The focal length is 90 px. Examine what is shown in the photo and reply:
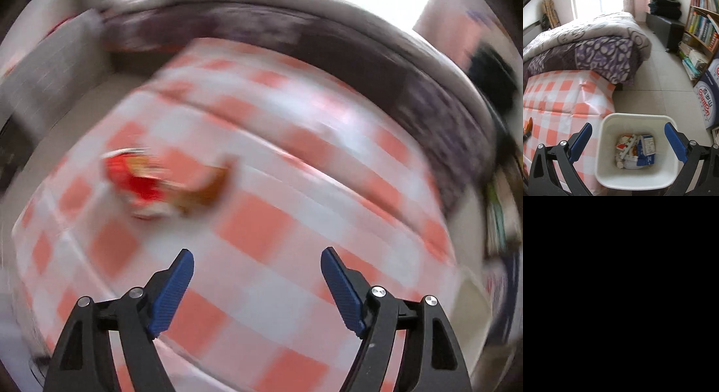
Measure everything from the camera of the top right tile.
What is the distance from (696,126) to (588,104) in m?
0.658

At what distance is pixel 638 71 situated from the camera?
74.5 cm

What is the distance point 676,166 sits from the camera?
16.9 cm

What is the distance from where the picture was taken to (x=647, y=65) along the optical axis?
79.0cm

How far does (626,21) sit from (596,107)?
0.538 metres

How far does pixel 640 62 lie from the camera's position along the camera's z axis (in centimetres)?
46.3

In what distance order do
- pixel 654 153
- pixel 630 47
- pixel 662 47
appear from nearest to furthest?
pixel 654 153, pixel 630 47, pixel 662 47

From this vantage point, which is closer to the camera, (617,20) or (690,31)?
(617,20)

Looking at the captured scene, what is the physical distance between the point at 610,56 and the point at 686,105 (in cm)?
59.3

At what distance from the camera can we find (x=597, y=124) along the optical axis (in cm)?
26.0

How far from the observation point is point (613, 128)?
1.029 feet

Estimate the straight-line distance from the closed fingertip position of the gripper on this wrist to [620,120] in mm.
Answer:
160

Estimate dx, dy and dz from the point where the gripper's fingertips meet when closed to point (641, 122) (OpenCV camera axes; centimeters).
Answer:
(5.1, 3.8, 15.0)

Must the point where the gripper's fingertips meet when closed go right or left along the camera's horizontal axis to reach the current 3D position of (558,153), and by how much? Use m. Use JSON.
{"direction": "left", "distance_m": 0.064}

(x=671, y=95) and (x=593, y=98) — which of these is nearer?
(x=593, y=98)

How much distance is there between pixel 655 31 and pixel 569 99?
4.842 feet

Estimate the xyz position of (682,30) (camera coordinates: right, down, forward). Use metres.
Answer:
(0.609, -0.703, 0.607)

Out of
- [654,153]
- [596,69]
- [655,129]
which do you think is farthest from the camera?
[596,69]

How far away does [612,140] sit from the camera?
36.4cm

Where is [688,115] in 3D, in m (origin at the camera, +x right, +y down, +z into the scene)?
(0.456, 0.121, 0.507)

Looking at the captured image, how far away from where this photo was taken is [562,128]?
254mm

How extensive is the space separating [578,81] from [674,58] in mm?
1007

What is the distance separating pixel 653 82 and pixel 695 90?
376 mm

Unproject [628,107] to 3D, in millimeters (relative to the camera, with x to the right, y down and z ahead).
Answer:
(48, 61, 575)

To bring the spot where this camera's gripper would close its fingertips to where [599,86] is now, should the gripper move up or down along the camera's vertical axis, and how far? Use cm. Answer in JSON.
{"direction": "up", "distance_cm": 9.0}

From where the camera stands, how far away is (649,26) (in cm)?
141.5
